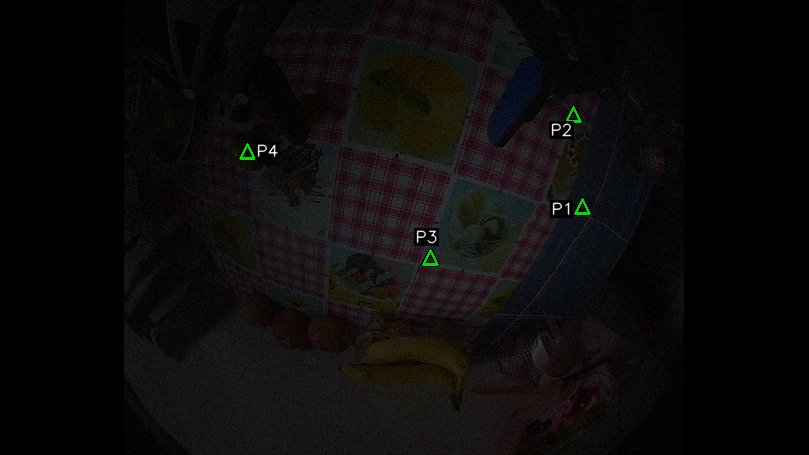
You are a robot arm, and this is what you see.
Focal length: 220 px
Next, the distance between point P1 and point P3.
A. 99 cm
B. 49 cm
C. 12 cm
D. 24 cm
D.

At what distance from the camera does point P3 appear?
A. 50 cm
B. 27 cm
B.

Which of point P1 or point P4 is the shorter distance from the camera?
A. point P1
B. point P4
B.

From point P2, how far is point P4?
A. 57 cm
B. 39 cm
B.

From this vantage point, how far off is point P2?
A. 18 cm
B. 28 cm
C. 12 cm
A.

